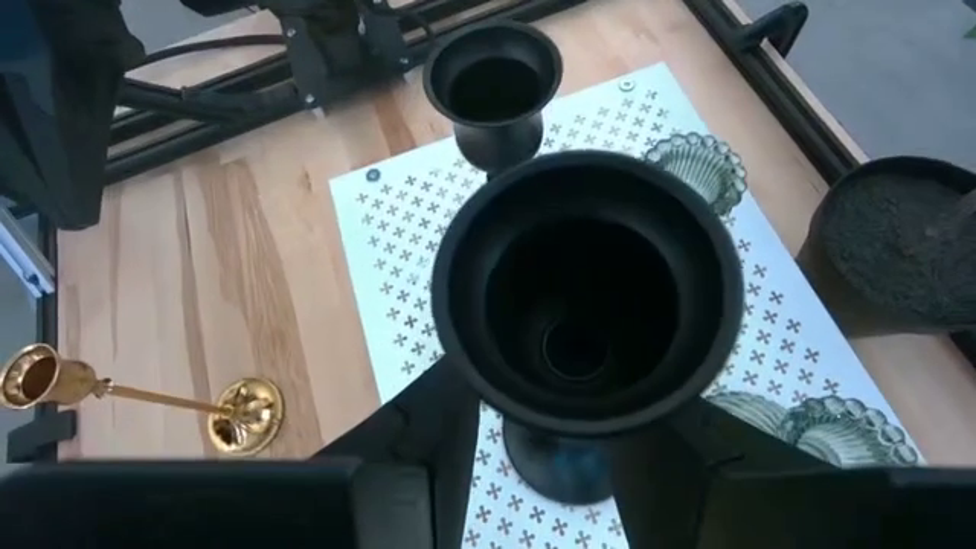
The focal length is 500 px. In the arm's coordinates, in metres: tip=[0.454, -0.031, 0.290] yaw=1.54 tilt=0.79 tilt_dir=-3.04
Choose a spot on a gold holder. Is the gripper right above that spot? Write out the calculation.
Gold holder: pixel (41, 378)
Going straight down, the gripper lands at: (555, 460)
Error right in the image ≈ -0.260 m
Error up in the image ≈ 0.028 m
Image right, in the arm's axes = (cos(yaw), sin(yaw)) = (cos(1.54), sin(1.54)) = (0.031, 1.000)
Image up, in the arm's axes = (-sin(yaw), cos(yaw)) = (-1.000, 0.031)
Move = error right × image right + error up × image up = -0.260 × (0.031, 1.000) + 0.028 × (-1.000, 0.031) = (-0.036, -0.259) m
Goal = tip + move = (0.454, -0.031) + (-0.036, -0.259) = (0.418, -0.290) m
Distance to move = √((-0.036)² + (-0.259)²) = 0.261 m
Lined up (within 0.02 m)? 0.261 ≥ 0.02, so no
